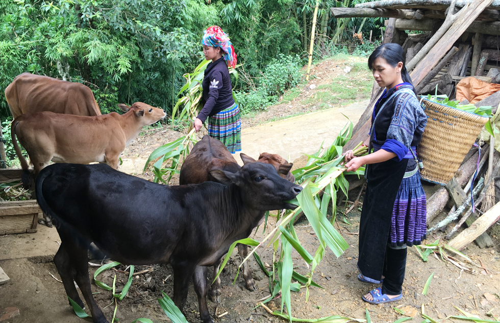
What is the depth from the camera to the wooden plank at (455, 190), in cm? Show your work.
Edge pixels: (449, 181), (463, 203)
Actual span parallel to the image plane ≈ 32.0 cm
Apparent span = √((463 - 449)² + (203 - 181)²) = 26 px
Focal length ≈ 370 px
Distance = focal length · actual span / apparent span = 370 · 32.0 / 26 = 455.4 cm
